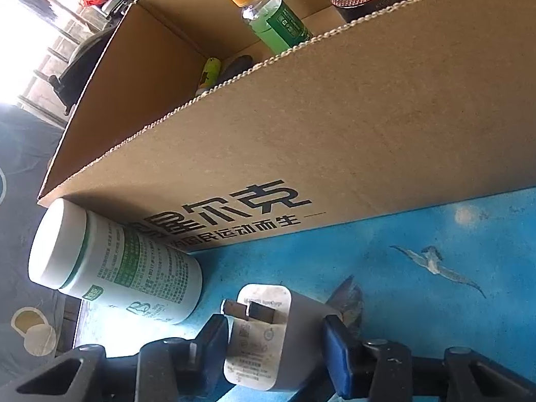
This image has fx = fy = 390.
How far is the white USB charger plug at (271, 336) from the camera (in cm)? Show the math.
Actual size ≈ 3.8 cm
Edges: (257, 390), (285, 286)
Size in the image = √((285 - 257)² + (390 - 286)²) = 108 px
Distance from the camera = focal length · actual size / size in the image = 390 · 3.8 / 108 = 13.7 cm
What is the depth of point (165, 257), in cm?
23.7
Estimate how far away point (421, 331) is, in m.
0.162
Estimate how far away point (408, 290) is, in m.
0.174
